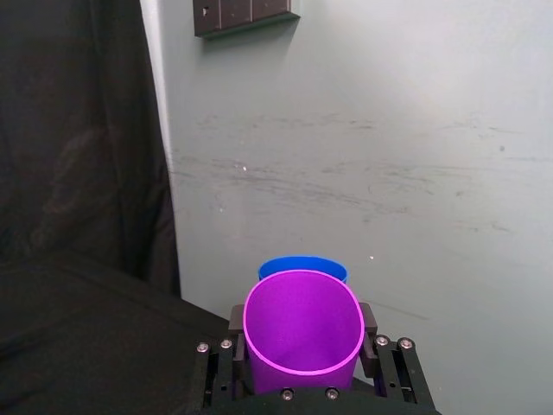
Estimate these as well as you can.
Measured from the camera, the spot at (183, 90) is 888 millimeters away.
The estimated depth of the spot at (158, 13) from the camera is 889 millimeters.
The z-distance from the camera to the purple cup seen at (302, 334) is 173 millimeters.
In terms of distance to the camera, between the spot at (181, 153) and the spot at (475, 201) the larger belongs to the spot at (181, 153).
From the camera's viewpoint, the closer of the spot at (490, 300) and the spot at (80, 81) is the spot at (490, 300).
